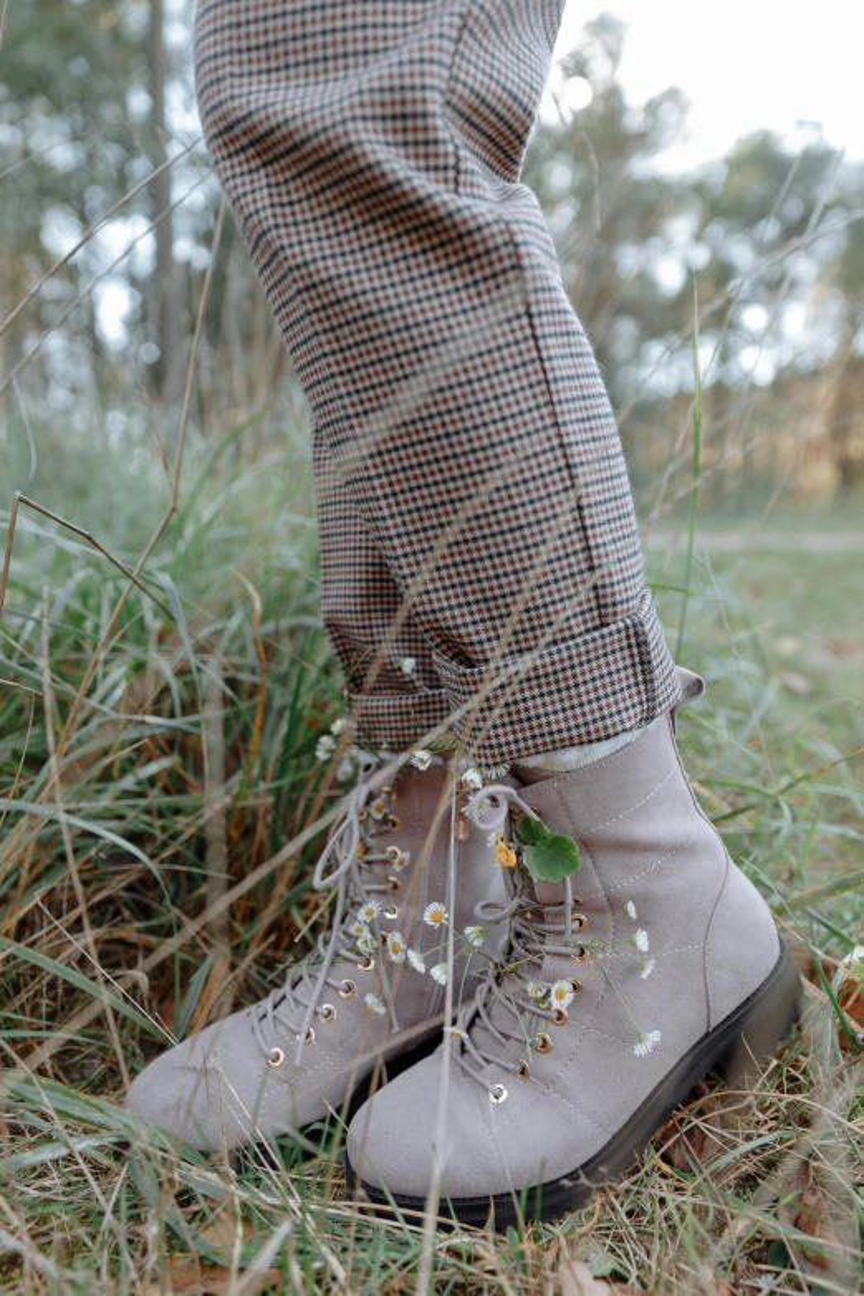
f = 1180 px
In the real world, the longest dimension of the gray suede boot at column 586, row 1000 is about 28.0 cm.
